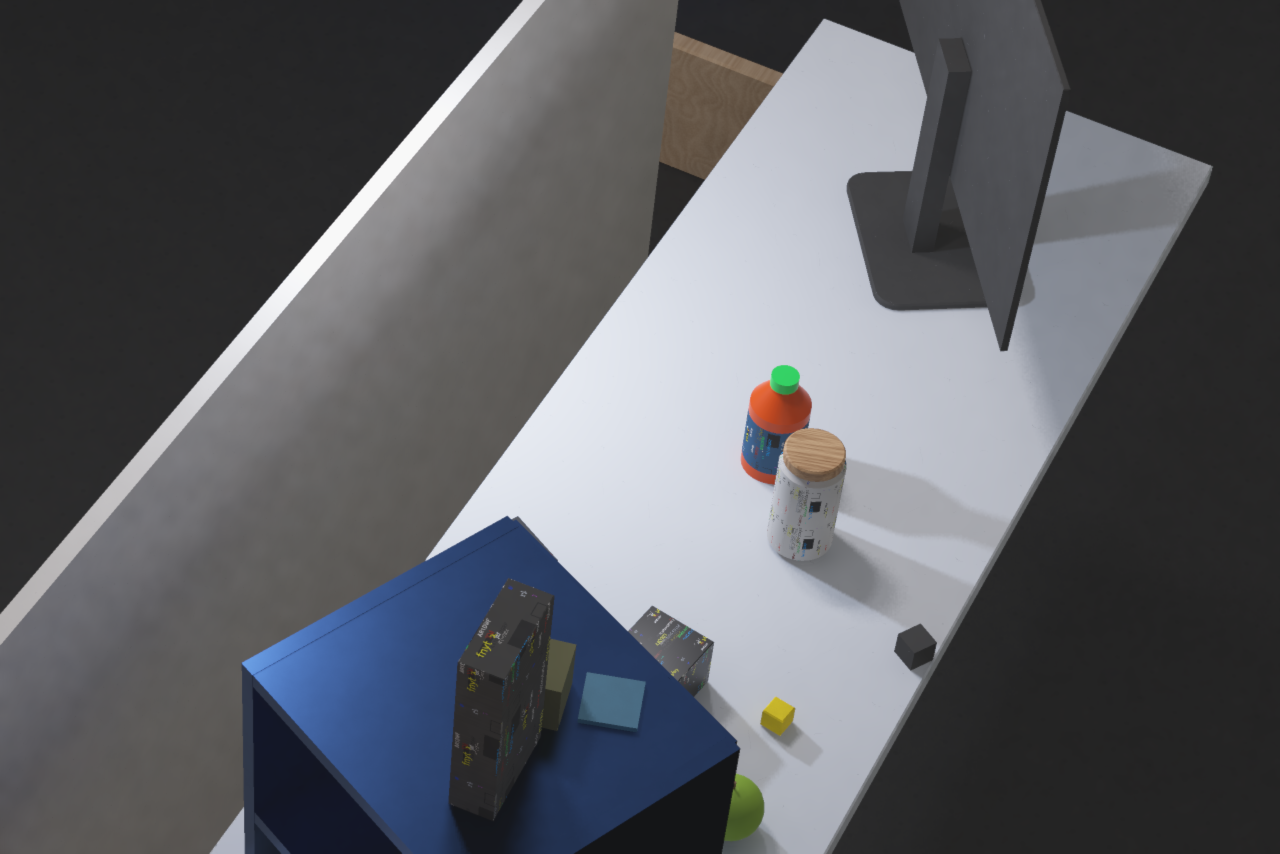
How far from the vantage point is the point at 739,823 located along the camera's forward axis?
9.734 feet

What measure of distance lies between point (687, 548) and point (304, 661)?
2.390ft

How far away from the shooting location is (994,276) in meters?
3.317

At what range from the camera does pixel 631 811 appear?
2527 mm

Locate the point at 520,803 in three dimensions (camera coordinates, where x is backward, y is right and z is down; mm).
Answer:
(-2524, -96, 302)

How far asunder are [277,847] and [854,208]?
3.983 feet

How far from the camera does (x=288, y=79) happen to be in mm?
5070

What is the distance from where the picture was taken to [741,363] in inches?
135.35

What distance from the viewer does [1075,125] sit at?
147.73 inches

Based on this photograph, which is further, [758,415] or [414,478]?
[414,478]

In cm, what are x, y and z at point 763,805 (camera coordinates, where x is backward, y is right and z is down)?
(-298.6, 11.7, 35.9)

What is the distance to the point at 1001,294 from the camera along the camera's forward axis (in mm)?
3292

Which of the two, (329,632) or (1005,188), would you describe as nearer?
(329,632)

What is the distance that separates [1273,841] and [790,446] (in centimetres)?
135.3

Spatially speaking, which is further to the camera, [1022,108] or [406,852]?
[1022,108]

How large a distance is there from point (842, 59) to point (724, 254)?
38.1cm

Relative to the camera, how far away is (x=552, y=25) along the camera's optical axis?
3.549 m
